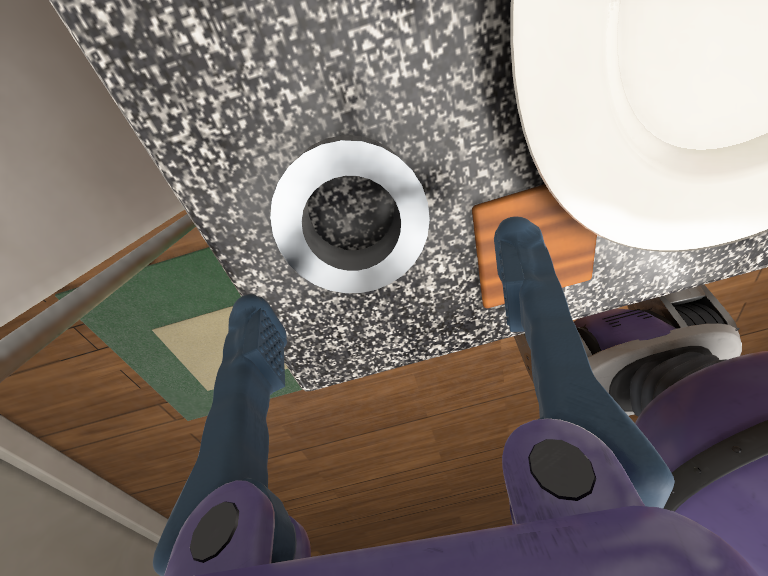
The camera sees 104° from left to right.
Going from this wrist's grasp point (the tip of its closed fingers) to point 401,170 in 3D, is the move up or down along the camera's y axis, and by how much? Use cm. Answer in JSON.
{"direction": "up", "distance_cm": 5.0}

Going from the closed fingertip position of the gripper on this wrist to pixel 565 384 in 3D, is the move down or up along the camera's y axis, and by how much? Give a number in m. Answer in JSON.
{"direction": "down", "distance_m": 0.022}

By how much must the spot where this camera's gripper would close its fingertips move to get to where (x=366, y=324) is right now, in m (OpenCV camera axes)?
(-0.011, 0.028, 0.074)

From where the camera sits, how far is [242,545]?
5.4 centimetres

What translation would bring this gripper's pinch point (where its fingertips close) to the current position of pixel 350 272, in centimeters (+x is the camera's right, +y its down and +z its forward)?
(-1.6, -0.6, 2.2)

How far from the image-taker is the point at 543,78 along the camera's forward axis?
0.416 feet

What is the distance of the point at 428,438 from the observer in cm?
186.4

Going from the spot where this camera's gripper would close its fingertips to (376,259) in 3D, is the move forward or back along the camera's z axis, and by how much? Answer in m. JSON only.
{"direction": "forward", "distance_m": 0.026}

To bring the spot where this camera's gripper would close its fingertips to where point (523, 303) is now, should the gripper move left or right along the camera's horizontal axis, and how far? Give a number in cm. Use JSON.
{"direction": "right", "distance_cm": 4.3}

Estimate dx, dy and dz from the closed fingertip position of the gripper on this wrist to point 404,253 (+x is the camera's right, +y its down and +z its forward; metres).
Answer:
(0.012, -0.016, 0.020)

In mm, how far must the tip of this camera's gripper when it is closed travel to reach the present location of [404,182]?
47

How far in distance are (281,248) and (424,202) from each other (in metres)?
0.073

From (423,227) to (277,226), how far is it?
0.231 ft

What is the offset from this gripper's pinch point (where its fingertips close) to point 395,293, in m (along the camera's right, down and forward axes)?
(0.009, 0.006, 0.063)

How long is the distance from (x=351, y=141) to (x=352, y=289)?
0.240 feet

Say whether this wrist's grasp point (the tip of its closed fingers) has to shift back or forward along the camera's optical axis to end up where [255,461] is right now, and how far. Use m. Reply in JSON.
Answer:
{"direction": "back", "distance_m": 0.055}

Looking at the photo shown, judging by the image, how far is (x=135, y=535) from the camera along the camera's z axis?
189.5cm

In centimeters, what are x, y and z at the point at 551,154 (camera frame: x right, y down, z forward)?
(8.0, -6.4, 14.3)

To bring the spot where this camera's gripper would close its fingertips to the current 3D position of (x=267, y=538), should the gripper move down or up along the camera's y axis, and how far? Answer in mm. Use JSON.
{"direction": "down", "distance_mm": 50}

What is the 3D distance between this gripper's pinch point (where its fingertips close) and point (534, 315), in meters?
0.069
